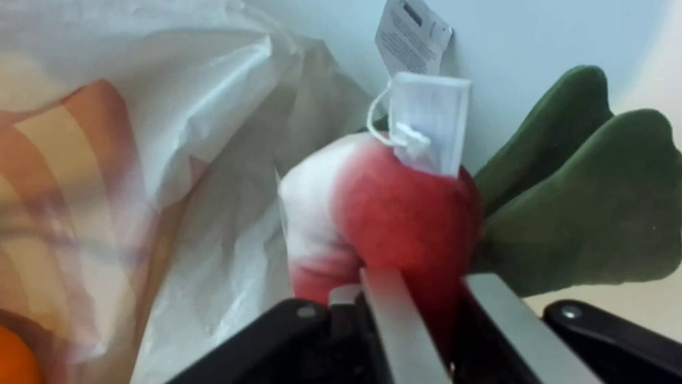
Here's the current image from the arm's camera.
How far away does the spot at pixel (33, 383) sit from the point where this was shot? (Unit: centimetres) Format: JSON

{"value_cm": 21.3}

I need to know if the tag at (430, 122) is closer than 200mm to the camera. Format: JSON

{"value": true}

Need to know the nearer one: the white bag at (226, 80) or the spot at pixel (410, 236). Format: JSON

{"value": "spot at pixel (410, 236)"}

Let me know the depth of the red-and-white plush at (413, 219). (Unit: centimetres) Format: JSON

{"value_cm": 12.9}

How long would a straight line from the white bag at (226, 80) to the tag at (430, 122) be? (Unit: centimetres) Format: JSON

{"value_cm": 7.9}

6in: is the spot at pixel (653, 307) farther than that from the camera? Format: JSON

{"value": true}

